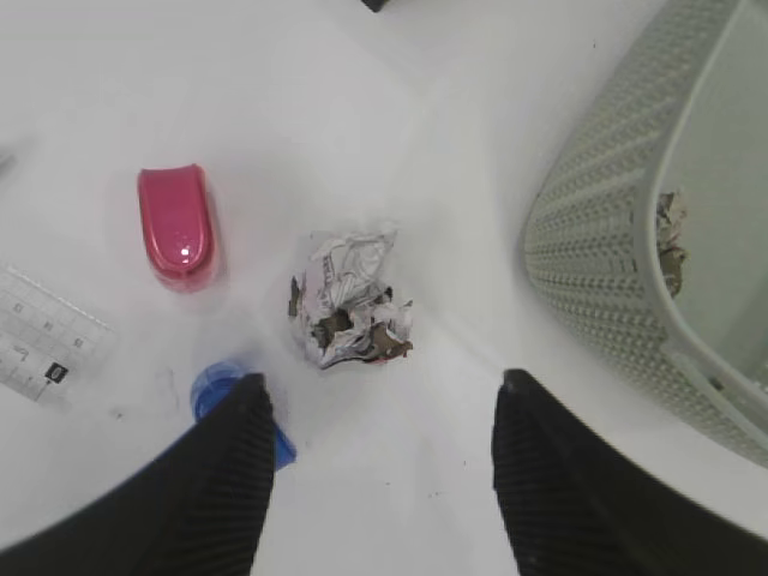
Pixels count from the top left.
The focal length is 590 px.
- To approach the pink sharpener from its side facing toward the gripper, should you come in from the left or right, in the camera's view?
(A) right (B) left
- A
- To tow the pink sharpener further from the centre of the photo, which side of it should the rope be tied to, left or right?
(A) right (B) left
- B
